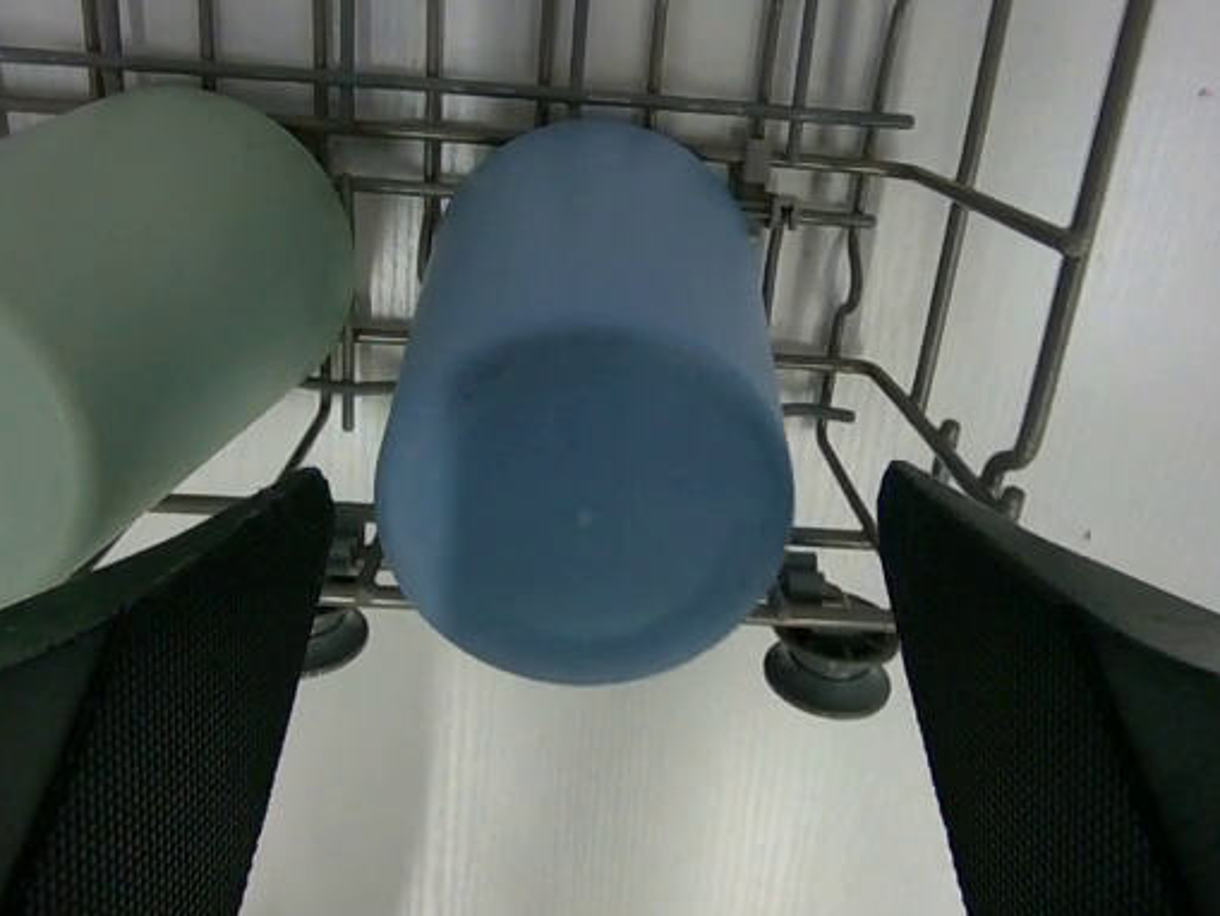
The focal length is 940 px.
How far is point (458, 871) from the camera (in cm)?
34.1
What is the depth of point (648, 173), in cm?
19.6
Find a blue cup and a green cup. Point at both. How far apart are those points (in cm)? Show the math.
Blue cup: pixel (588, 437), depth ≈ 12.8 cm
Green cup: pixel (51, 351), depth ≈ 12.6 cm
Offset across the image ≈ 7.3 cm
Depth offset = 12.8 − 12.6 = 0.2 cm
Total distance = √(offset across the image² + depth offset²) = √(7.3² + 0.2²) = 7.3 cm
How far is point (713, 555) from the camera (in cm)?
13.4
